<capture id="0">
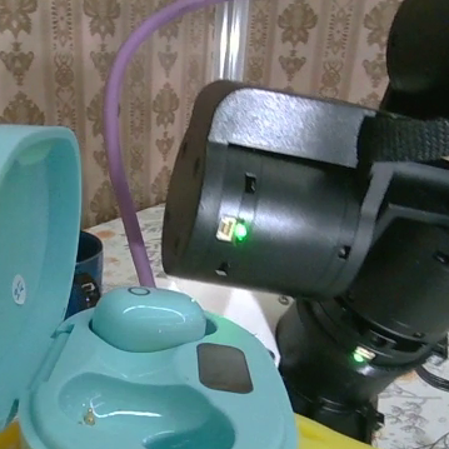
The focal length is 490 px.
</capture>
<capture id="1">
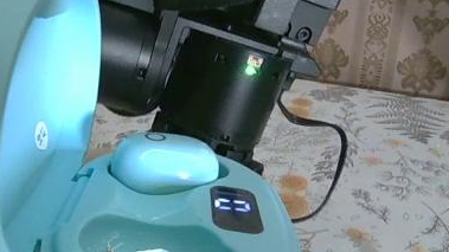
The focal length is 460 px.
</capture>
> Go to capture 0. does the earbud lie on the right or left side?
left
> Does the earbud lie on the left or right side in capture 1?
left
